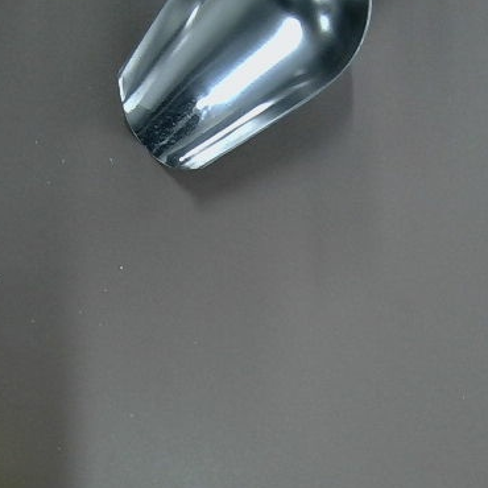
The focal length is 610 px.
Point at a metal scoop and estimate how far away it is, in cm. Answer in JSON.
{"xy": [228, 60], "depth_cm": 33.3}
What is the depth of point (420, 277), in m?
0.363
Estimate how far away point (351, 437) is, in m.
0.364
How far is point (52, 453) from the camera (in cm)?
35.7
